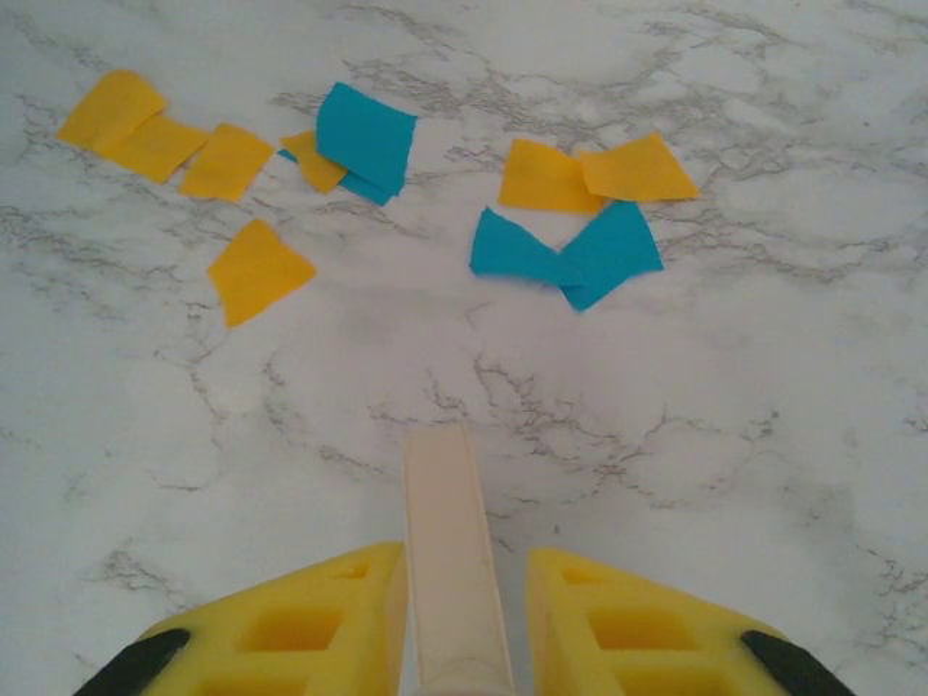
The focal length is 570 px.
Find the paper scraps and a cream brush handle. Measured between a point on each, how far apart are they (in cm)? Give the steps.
Paper scraps: pixel (563, 250), depth ≈ 30.9 cm
Cream brush handle: pixel (453, 551), depth ≈ 8.4 cm
Difference across the image ≈ 10.2 cm
Depth difference = 30.9 − 8.4 = 22.5 cm
Straight-line distance = √(difference across the image² + depth difference²) = √(10.2² + 22.5²) = 24.7 cm
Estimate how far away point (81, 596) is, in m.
0.23
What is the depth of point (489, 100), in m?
0.36
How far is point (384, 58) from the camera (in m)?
0.37
